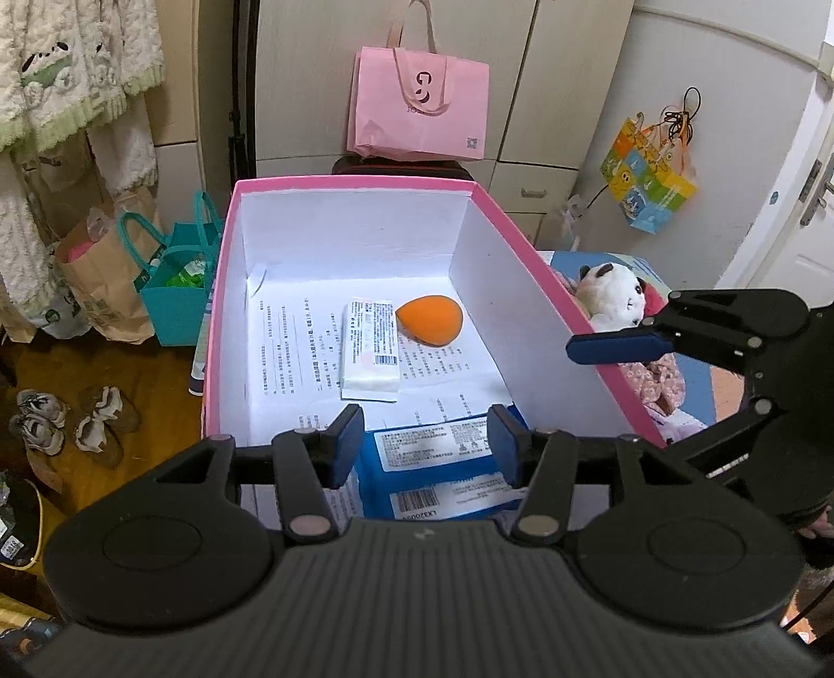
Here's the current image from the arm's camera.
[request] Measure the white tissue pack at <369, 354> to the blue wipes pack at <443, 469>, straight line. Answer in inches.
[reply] 3.9 in
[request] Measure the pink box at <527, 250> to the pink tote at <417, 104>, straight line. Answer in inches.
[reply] 27.6 in
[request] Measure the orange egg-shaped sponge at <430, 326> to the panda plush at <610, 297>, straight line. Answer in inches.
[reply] 7.1 in
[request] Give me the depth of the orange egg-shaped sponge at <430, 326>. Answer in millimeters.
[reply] The orange egg-shaped sponge at <430, 326> sits about 315 mm away.
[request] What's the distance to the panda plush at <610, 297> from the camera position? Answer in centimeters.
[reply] Looks like 34.5 cm.
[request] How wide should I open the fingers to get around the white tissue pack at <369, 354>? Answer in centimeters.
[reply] Best guess: 4.2 cm.
